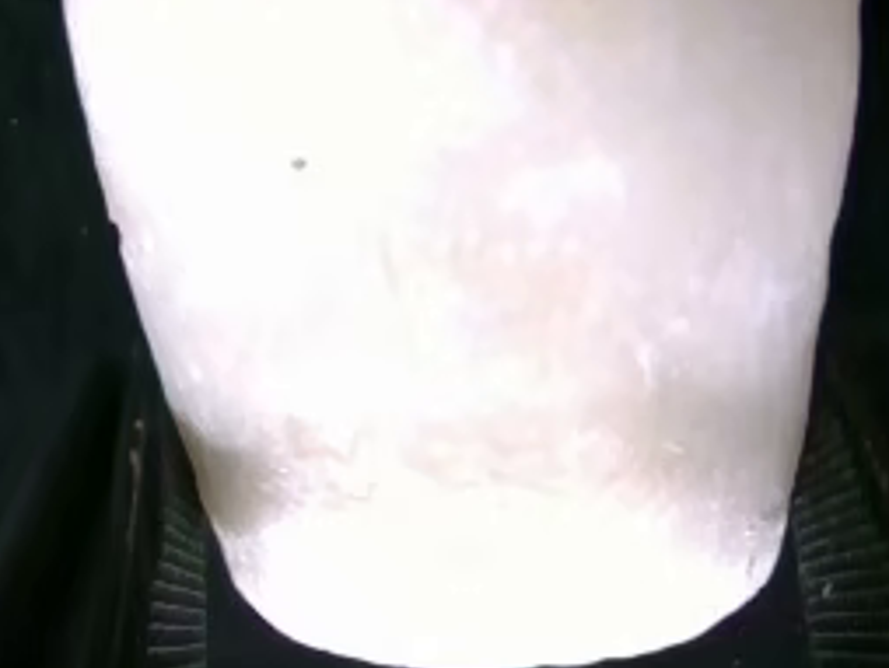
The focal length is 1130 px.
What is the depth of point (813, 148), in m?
0.091
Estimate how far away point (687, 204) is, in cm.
9.0
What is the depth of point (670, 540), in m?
0.109
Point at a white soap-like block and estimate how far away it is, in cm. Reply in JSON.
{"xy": [467, 57], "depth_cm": 8.3}
